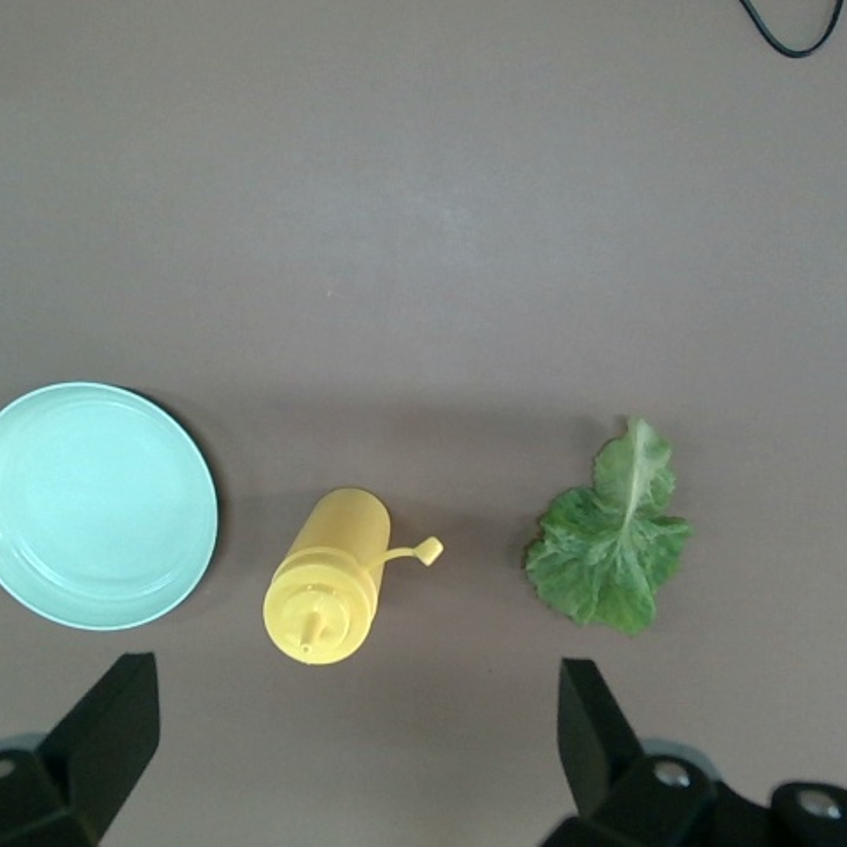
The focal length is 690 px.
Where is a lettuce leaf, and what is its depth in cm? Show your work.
Position in the image: (607, 546)
Edges: (573, 619), (659, 435)
Size in pixels = √((659 − 573)² + (619 − 435)²) = 203 px
True size ≈ 16.0 cm
Depth = focal length × true size / size in pixels = 690 × 16.0 / 203 = 54.4 cm
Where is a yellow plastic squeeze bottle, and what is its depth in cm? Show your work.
Position in the image: (322, 600)
Edges: (292, 548), (376, 607)
Size in pixels = √((376 − 292)² + (607 − 548)²) = 103 px
True size ≈ 6.0 cm
Depth = focal length × true size / size in pixels = 690 × 6.0 / 103 = 40.2 cm
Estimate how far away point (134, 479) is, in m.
0.538
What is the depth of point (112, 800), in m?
0.128
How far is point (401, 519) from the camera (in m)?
0.543
